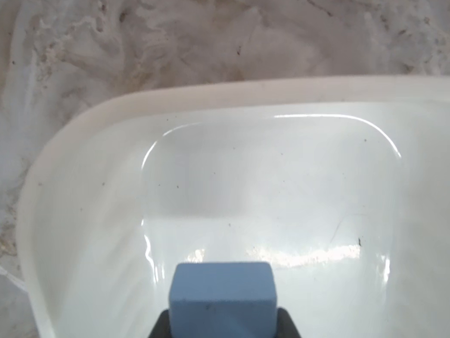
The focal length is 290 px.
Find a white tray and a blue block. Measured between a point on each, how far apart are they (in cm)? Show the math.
White tray: at (404, 190), depth: about 14.2 cm
Blue block: at (223, 296), depth: about 7.6 cm
Offset across the image: about 9.0 cm
Depth offset = 14.2 - 7.6 = 6.6 cm
Total distance = sqrt(offset across the image^2 + depth offset^2) = sqrt(9.0^2 + 6.6^2) = 11.2 cm
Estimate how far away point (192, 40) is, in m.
0.13
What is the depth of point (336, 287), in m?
0.16
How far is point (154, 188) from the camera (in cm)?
14.8
